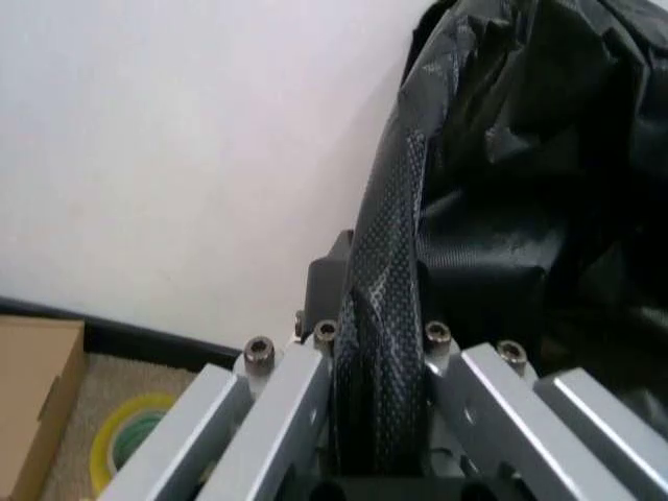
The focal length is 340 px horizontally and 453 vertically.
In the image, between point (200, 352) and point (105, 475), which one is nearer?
point (105, 475)

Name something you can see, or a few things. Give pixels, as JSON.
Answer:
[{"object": "bag", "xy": [501, 208]}]

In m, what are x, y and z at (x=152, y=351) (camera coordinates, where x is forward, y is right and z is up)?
(0.545, -0.292, -0.120)

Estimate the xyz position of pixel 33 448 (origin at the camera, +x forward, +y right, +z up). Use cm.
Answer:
(37.9, -33.8, -16.6)

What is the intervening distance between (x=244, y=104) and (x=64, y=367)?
0.359 meters

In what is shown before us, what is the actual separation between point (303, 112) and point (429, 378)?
1.209 feet

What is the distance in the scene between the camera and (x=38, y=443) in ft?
1.269

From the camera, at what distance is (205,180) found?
44.3 centimetres

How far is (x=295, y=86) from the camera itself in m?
0.404

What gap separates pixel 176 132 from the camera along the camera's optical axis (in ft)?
1.369

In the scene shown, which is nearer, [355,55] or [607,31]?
[607,31]

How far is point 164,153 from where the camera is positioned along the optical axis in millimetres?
427

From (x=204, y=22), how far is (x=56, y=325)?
1.274ft

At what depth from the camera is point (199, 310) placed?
52.3 cm

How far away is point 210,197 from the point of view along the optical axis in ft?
1.484

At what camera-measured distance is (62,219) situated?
17.87 inches

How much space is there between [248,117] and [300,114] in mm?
63

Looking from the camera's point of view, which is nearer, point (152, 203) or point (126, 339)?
point (152, 203)
